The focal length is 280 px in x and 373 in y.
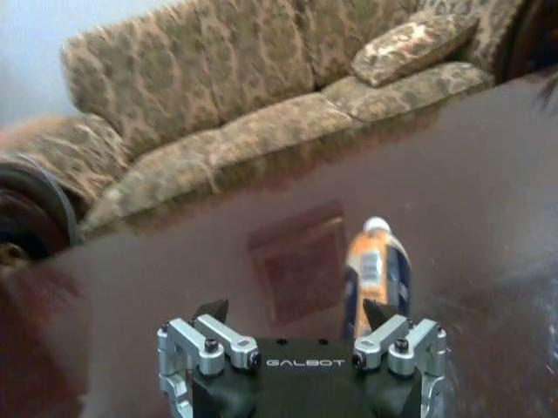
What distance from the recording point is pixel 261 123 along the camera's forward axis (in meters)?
1.256

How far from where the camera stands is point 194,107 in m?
1.552

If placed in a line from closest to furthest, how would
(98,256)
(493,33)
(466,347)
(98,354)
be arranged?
1. (466,347)
2. (98,354)
3. (98,256)
4. (493,33)

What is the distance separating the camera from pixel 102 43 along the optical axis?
1477 millimetres

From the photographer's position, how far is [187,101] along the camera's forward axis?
1.545m

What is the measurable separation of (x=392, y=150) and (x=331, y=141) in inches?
18.60

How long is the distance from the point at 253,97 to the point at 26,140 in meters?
1.154

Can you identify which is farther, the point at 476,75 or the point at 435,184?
the point at 476,75

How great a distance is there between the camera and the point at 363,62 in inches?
53.38

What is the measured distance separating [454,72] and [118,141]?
1.616 meters

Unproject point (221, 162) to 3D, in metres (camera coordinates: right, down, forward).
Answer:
(-0.231, -0.149, 1.082)

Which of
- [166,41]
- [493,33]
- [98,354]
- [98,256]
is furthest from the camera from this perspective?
[166,41]

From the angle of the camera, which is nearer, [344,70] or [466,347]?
[466,347]

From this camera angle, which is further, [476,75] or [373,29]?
[373,29]

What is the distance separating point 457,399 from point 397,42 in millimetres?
1247

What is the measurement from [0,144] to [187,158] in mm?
1001

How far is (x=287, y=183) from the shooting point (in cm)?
62.5

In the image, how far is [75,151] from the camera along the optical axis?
4.088 feet

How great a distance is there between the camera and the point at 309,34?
5.019 ft

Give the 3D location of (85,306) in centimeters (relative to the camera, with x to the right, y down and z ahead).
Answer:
(-34.6, 12.2, 49.6)

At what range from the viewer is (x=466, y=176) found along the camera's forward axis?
458 mm

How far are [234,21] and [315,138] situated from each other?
809 millimetres

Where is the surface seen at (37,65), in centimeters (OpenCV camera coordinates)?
(-149.5, -68.2, 172.1)
